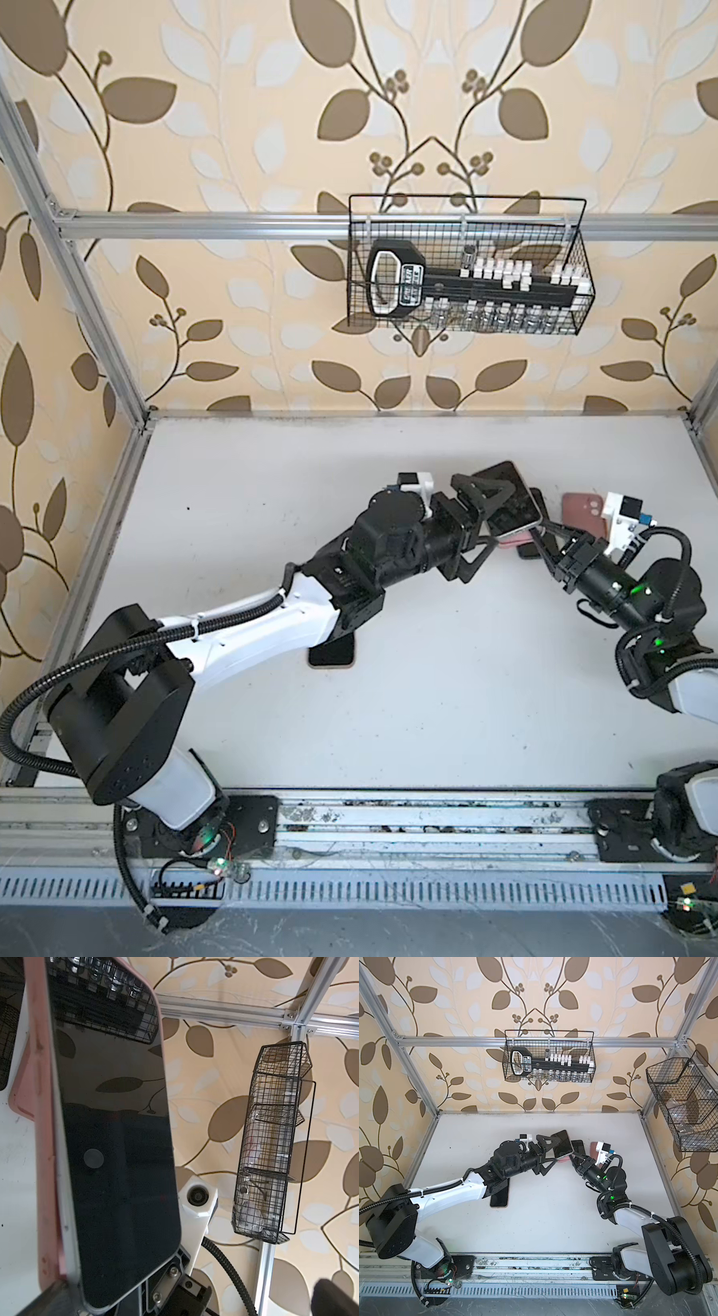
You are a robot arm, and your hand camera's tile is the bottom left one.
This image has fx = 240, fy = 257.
Q: What is the current distance between the fingertips and the phone seen at x=118, y=1133 in millimetres?
A: 70
